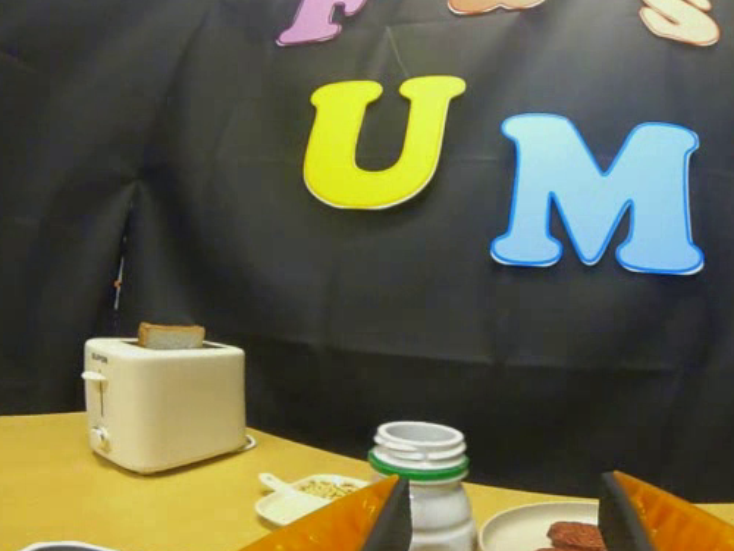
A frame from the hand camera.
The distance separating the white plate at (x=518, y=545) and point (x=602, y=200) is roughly 646 millimeters.
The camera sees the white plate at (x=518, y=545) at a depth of 365 millimeters.
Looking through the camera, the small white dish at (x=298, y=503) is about 465 millimeters away.
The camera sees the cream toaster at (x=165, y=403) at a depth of 575 millimeters.
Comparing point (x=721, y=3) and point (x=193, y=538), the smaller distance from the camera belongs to point (x=193, y=538).
